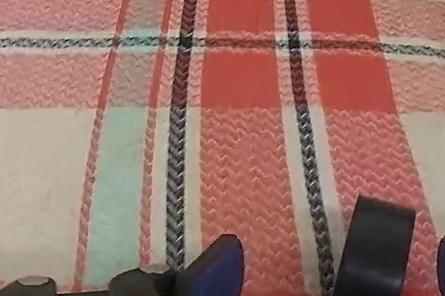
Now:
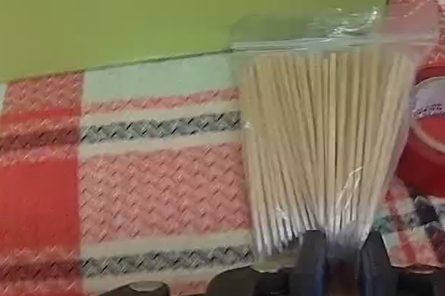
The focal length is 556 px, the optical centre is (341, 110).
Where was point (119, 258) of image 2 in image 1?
[406, 45]
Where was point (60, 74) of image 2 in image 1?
out of view
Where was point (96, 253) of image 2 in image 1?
[390, 41]
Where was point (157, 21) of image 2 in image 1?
out of view
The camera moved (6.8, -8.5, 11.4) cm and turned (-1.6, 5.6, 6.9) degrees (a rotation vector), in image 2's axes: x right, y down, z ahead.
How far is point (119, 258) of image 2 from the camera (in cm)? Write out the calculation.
Match in image 1: (406, 45)
Lens distortion: too large to triangulate
Depth by eye ~ 15.4 cm
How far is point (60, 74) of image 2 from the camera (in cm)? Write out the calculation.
Match in image 1: out of view, so can't triangulate
Depth by eye ~ 19.7 cm
